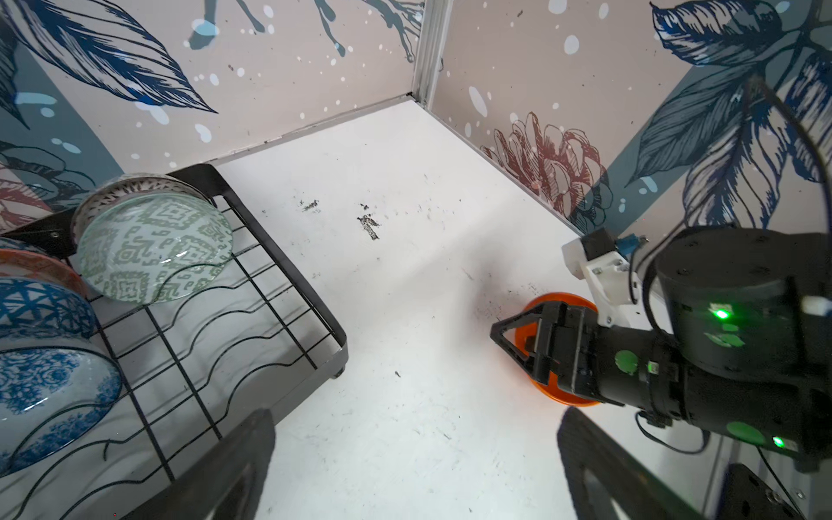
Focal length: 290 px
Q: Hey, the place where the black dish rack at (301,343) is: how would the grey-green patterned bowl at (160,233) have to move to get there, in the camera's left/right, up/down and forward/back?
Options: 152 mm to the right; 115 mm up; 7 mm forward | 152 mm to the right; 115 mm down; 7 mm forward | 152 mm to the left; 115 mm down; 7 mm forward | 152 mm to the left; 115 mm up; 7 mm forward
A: 152 mm to the right; 115 mm down; 7 mm forward
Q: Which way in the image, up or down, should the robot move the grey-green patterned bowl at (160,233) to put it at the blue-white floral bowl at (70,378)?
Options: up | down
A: down
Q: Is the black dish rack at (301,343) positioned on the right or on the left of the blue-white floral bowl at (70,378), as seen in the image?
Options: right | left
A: right
